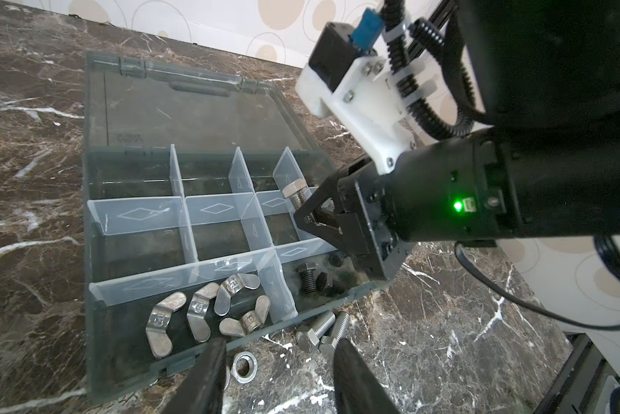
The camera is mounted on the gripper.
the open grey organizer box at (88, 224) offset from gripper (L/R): left: 15.2 cm
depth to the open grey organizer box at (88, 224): 19.5 cm
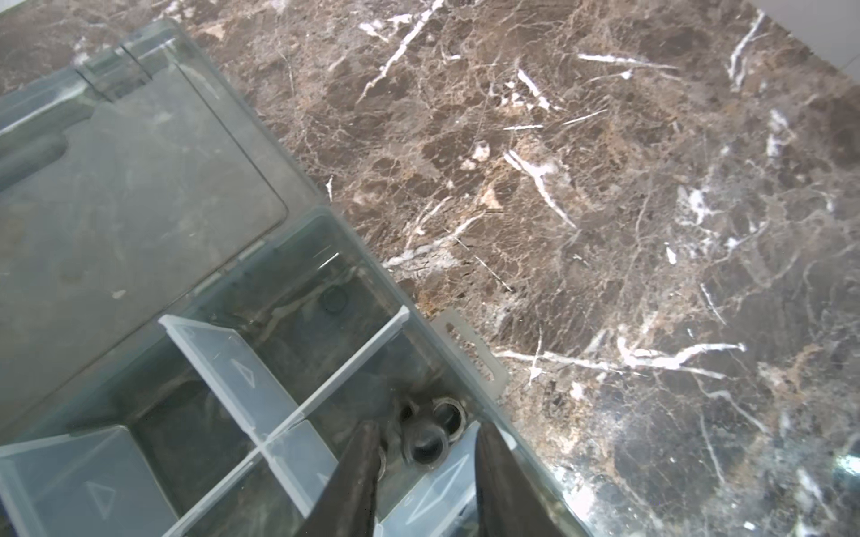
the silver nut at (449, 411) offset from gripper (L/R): right: 1.3 cm
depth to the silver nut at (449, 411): 16.4 cm
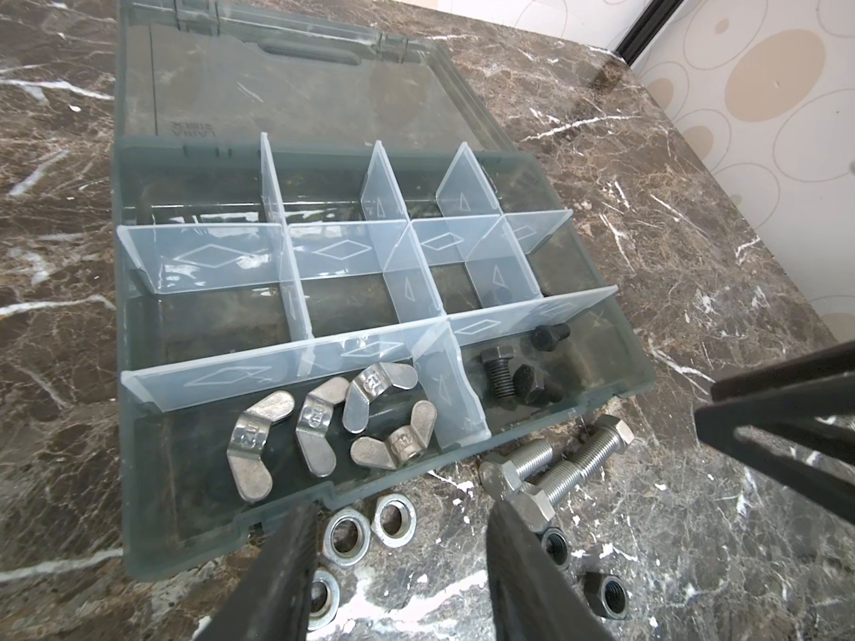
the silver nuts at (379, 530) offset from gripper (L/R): left: 1.0 cm
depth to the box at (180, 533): 16.8 cm
